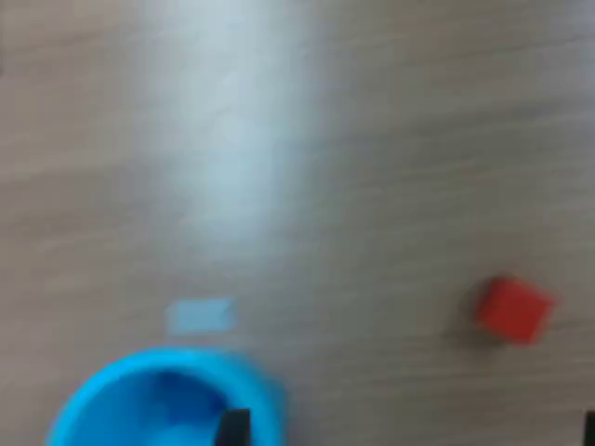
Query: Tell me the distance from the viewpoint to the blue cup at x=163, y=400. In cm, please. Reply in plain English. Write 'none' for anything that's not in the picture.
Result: It's about 30.1 cm away.
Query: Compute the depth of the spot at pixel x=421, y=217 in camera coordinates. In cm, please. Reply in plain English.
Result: Looks like 30.4 cm.
